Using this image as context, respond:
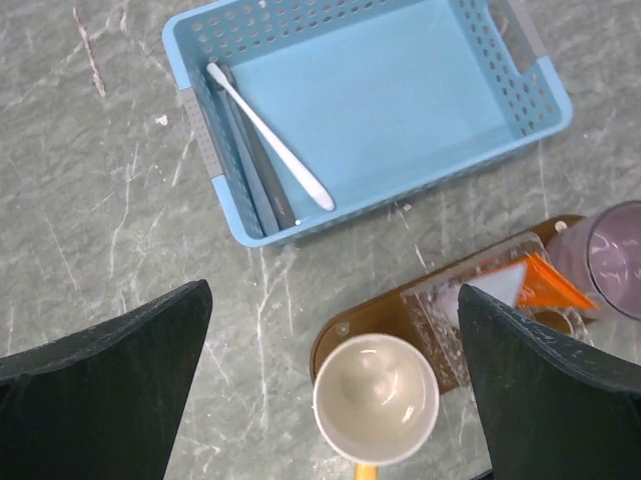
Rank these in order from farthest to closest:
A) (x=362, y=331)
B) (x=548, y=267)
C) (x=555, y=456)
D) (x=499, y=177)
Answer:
(x=499, y=177)
(x=362, y=331)
(x=548, y=267)
(x=555, y=456)

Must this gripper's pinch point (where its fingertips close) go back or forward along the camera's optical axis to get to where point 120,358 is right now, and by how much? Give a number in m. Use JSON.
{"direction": "back", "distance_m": 0.054}

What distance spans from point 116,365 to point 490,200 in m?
0.395

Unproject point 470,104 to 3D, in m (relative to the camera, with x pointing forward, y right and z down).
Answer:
(0.431, 0.153, -0.138)

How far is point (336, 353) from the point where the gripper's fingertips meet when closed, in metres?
0.141

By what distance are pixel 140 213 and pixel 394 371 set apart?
28.2cm

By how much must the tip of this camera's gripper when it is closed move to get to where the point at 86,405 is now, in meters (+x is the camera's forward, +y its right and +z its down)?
(-0.066, -0.048, 0.013)

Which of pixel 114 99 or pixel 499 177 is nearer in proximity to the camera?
pixel 499 177

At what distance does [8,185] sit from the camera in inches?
17.34

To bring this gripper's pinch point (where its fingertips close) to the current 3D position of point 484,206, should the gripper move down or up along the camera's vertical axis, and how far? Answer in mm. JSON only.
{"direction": "up", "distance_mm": 52}

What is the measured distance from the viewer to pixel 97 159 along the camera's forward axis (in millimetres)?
441

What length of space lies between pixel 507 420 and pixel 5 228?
485 mm

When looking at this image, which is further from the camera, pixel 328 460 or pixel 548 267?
pixel 328 460

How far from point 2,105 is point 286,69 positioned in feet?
0.942

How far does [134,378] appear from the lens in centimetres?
10.1

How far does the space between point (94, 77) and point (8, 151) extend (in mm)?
111

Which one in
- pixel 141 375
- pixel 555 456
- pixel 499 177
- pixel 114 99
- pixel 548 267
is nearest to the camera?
pixel 555 456

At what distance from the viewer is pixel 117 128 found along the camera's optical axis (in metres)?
0.445

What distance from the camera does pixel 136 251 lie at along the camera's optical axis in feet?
1.397

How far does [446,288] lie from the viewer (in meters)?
0.301

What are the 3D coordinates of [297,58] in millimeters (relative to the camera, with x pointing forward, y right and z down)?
(447, -22, -187)

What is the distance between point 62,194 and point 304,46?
0.926ft

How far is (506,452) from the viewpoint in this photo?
99 mm

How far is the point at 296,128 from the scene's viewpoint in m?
0.435

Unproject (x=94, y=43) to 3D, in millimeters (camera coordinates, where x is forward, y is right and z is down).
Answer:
(460, -232, -203)

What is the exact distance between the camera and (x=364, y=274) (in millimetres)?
414

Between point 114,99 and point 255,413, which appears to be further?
point 114,99
